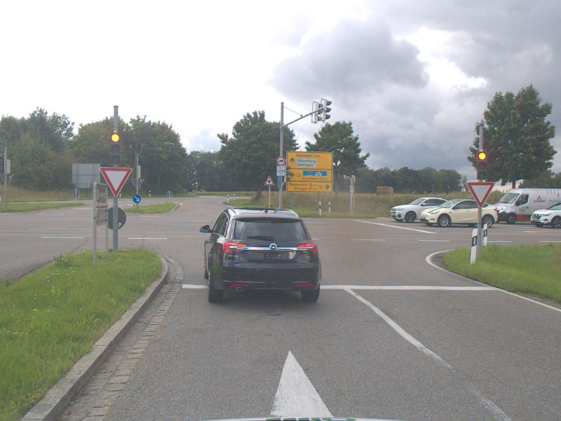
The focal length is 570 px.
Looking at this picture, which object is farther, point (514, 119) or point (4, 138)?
point (4, 138)

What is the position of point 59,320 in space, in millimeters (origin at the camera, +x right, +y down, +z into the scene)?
(-2519, 1188, 6452)

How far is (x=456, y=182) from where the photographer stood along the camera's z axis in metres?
17.0

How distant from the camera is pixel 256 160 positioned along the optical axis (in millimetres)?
68560

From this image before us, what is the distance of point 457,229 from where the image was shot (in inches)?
1197

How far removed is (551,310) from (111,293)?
22.0 ft

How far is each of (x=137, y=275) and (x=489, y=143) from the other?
4762cm

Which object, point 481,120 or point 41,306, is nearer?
point 41,306

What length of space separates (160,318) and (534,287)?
724cm

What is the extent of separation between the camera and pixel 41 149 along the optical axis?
6614 cm

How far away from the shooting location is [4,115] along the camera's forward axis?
7940 cm

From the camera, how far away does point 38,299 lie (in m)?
7.47

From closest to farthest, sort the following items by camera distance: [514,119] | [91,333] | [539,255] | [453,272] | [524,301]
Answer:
[91,333], [524,301], [453,272], [539,255], [514,119]

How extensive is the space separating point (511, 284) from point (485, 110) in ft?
149

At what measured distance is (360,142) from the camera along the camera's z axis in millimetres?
57593

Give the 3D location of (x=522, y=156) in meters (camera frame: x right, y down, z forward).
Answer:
(21.68, -4.60, 50.73)

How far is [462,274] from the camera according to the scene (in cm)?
1348

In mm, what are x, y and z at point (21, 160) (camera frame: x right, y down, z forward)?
(-28762, -5248, 62873)

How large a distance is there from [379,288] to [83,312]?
19.3ft

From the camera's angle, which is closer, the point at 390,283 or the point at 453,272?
the point at 390,283

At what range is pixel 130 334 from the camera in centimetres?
680

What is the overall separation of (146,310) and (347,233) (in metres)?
18.6

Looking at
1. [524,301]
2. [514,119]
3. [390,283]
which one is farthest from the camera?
[514,119]
